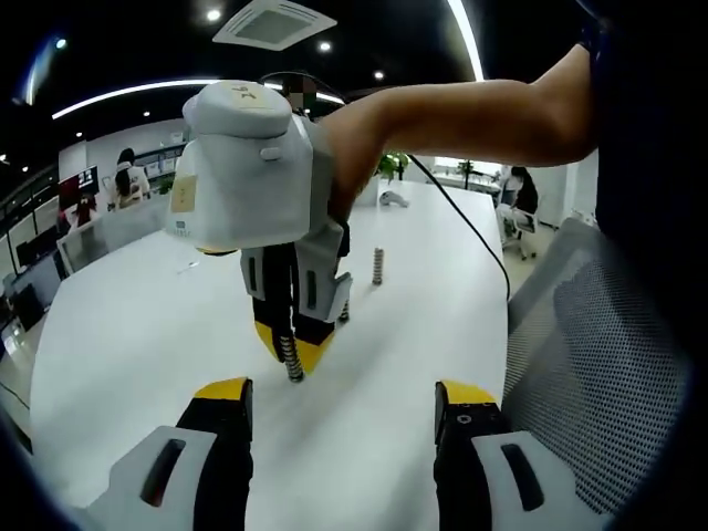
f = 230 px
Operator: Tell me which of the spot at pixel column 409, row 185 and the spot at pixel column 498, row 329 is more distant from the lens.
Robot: The spot at pixel column 409, row 185.
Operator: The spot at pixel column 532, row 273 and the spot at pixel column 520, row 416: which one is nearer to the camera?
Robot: The spot at pixel column 520, row 416.
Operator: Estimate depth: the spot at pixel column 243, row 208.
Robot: 7.8 centimetres.
